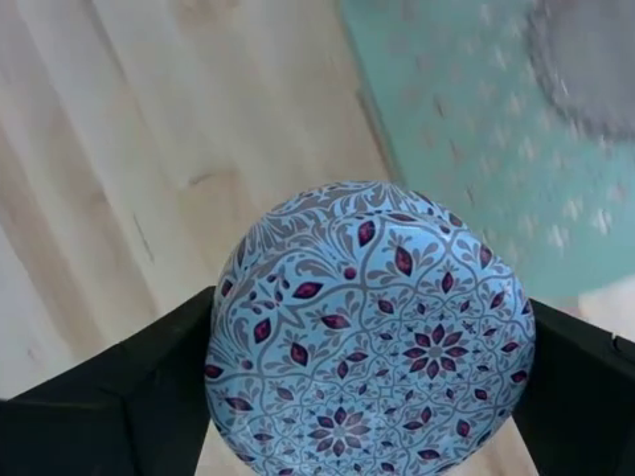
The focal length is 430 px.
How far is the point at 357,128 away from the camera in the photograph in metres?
0.276

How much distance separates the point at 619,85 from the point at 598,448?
282 millimetres

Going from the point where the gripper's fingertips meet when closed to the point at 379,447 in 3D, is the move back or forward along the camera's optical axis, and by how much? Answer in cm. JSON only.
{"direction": "back", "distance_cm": 2.5}

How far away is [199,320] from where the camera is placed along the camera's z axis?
0.276 feet

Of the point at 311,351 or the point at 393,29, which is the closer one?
the point at 311,351

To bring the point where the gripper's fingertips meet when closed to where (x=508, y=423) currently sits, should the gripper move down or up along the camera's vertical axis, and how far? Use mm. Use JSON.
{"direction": "down", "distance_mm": 112}

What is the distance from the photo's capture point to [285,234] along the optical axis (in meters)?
0.077

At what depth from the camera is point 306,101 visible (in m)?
0.275

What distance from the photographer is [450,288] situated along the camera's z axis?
7.4 centimetres

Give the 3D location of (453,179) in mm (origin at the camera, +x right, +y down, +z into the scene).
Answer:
(88, -38, 279)

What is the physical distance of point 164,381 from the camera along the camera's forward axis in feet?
0.229

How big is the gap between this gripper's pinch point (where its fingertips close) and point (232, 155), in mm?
198

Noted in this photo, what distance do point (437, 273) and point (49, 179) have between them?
0.294 meters

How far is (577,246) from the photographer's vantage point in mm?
282

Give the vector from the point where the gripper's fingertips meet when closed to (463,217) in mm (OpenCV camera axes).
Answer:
(84, -32, 173)

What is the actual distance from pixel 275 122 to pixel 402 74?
86 mm

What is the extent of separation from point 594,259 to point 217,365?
11.35 inches

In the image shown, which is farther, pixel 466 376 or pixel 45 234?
pixel 45 234

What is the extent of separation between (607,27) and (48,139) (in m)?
0.366

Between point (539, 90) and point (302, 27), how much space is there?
0.510 feet

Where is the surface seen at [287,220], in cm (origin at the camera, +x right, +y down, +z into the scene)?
(-0.5, -0.3, 7.9)

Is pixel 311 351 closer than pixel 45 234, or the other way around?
pixel 311 351

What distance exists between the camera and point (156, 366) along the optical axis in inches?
2.66

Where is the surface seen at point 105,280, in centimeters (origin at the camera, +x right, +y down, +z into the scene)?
(-14.4, 2.9, 29.3)

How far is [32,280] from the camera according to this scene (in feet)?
0.965
